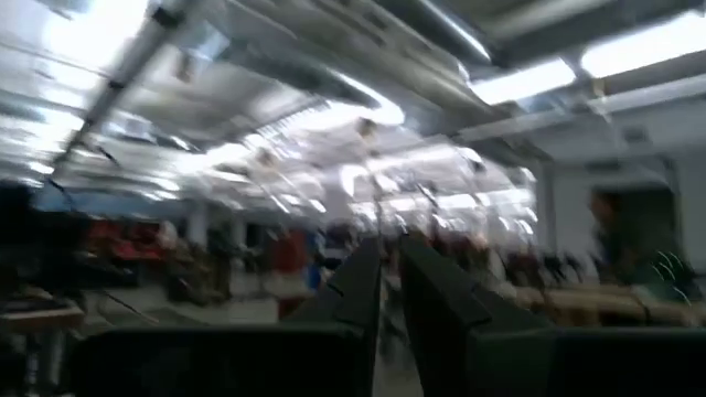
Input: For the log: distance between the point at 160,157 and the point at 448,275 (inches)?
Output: They're about 183 in apart.
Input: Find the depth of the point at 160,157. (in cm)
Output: Its depth is about 413 cm.
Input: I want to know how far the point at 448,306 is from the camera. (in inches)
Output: Approximately 3 in.
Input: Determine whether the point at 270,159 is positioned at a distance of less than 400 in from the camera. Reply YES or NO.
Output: YES.
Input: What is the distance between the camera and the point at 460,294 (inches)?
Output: Looks like 3 in.
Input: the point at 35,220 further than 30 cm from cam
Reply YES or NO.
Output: YES.
